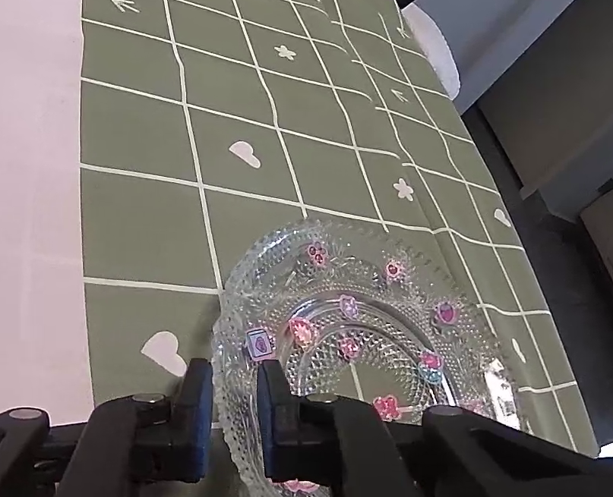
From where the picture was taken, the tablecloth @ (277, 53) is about 31.9 cm away.
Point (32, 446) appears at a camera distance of 8.0 cm.
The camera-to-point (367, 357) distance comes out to 21.0 cm.
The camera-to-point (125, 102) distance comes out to 22.2 cm.
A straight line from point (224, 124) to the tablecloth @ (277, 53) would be 9.1 cm long.
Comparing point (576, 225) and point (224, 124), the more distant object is point (576, 225).
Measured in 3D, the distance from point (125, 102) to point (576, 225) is 262.8 cm.
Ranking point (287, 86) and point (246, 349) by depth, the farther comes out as point (287, 86).
